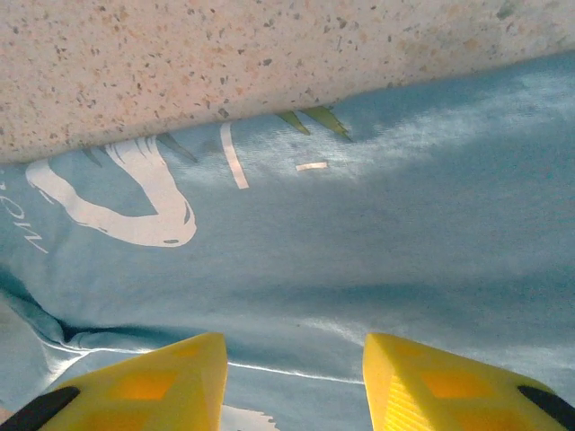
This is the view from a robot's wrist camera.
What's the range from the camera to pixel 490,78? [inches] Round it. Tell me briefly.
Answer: Pixel 490,78 appears at a camera distance of 4 inches.
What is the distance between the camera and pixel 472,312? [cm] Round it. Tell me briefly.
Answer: The distance between the lens and pixel 472,312 is 14 centimetres.
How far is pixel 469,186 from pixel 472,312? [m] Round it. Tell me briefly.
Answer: Between pixel 469,186 and pixel 472,312, the distance is 0.05 metres.
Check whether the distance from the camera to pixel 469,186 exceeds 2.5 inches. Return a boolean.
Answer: True
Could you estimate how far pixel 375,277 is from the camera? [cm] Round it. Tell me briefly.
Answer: The distance from the camera to pixel 375,277 is 15 centimetres.
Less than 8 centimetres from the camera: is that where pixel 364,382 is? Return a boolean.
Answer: False
